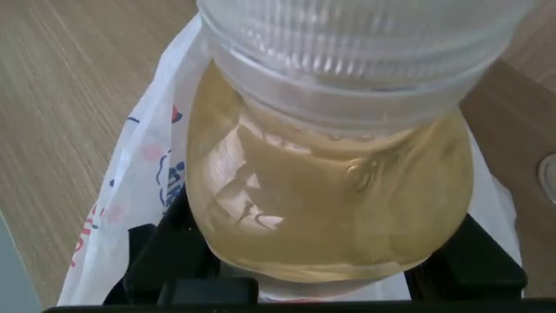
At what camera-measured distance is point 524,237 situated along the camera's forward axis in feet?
0.733

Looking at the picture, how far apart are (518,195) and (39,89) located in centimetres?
46.4

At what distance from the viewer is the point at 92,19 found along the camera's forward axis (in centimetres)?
33.4

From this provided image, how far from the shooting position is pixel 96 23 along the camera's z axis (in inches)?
13.02

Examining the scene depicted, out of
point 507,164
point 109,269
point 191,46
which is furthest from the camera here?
point 507,164

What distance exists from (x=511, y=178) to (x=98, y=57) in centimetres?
42.4

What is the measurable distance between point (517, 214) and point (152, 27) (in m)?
0.405

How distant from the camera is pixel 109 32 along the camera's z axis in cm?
32.3

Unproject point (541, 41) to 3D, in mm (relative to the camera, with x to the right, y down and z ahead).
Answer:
(234, -100, 250)

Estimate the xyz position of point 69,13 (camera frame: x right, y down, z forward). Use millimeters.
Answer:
(-251, -171, 340)

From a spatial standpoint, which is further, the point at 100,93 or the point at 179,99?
the point at 100,93

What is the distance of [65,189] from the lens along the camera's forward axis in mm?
243

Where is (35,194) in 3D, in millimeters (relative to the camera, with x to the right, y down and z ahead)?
(-209, 34, 241)

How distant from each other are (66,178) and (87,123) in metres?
0.056

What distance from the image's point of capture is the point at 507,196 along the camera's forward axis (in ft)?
0.785

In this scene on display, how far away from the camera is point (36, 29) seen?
32.9 centimetres

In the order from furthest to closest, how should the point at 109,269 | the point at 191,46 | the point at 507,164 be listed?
1. the point at 507,164
2. the point at 191,46
3. the point at 109,269

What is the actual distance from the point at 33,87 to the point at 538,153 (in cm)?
49.6

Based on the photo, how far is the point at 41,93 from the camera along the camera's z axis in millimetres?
288

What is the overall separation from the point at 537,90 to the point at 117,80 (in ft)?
1.387

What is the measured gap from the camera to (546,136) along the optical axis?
261 mm

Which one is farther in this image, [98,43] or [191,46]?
[98,43]
